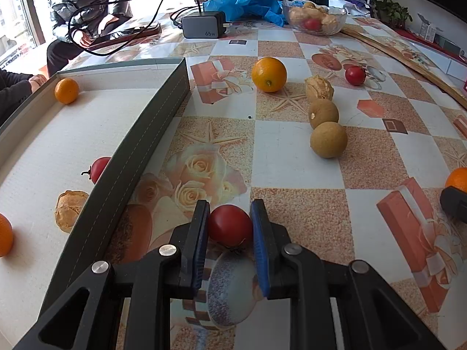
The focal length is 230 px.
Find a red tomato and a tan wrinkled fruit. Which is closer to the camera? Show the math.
Red tomato: at (229, 222), depth: about 10.6 cm
Tan wrinkled fruit: at (318, 87), depth: about 17.8 cm
Compare the depths: 10.6 < 17.8
Answer: red tomato
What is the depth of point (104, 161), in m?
0.133
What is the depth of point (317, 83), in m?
0.180
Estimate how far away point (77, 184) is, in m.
0.144
